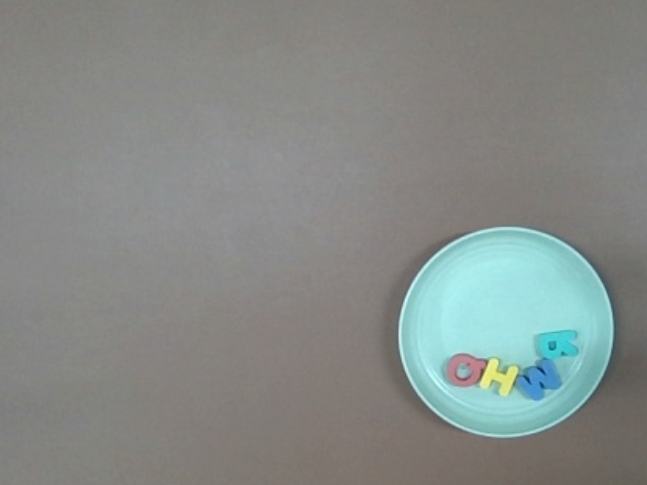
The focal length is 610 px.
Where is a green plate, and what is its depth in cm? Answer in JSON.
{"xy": [505, 287], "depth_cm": 57.9}
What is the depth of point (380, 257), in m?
0.582
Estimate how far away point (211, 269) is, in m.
0.589
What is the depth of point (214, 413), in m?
0.616
